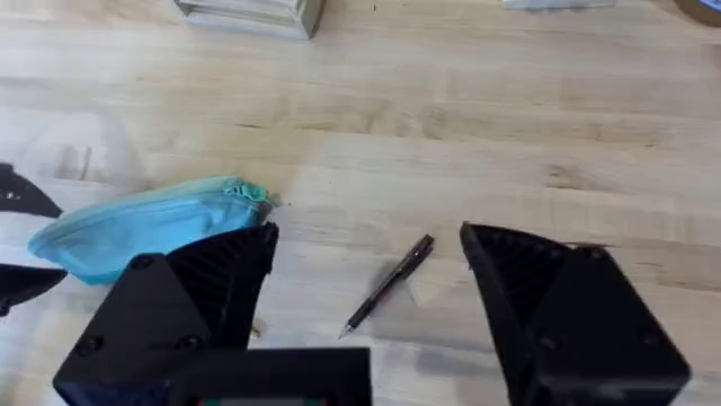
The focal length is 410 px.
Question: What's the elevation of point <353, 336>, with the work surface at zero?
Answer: 0.0 in

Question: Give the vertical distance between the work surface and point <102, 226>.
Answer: 3.1 in

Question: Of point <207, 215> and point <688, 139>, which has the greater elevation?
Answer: point <207, 215>

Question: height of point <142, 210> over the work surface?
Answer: 3.2 in

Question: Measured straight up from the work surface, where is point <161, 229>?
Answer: 2.2 in

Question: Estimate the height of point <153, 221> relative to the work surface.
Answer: 2.6 in

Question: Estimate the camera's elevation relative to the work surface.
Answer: 18.1 in

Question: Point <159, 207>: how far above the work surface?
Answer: 3.1 in

